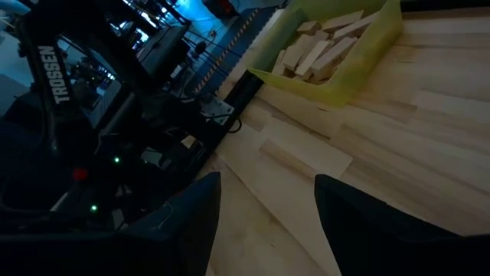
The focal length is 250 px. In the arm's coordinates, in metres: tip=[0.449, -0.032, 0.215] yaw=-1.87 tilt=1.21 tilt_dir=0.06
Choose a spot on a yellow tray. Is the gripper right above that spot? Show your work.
Yellow tray: at (334, 93)
Spot straight below the gripper: (422, 271)
Error right in the picture ≈ -0.011 m
Error up in the picture ≈ 0.230 m
Picture right, in the arm's axes = (cos(yaw), sin(yaw)) = (cos(-1.87), sin(-1.87)) = (-0.295, -0.956)
Picture up, in the arm's axes = (-sin(yaw), cos(yaw)) = (0.956, -0.295)
Move = error right · picture right + error up · picture up = -0.011 · (-0.295, -0.956) + 0.230 · (0.956, -0.295) = (0.223, -0.057) m
New position = tip + move = (0.449, -0.032) + (0.223, -0.057) = (0.672, -0.089) m
Length of the move = √(0.223² + (-0.057)²) = 0.230 m
Lined up (within 0.02 m)? 0.230 ≥ 0.02, so no
